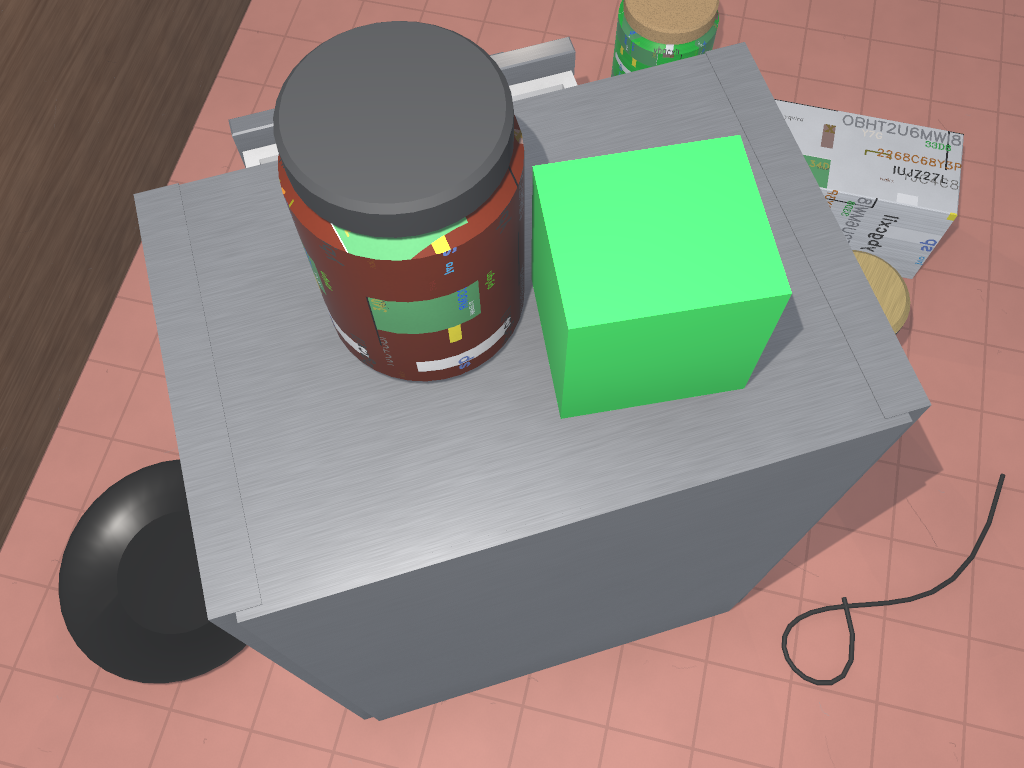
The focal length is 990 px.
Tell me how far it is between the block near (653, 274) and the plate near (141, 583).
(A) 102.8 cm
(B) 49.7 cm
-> B
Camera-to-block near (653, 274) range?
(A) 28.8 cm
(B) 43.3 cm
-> A
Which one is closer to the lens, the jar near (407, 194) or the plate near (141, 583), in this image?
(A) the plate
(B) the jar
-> B
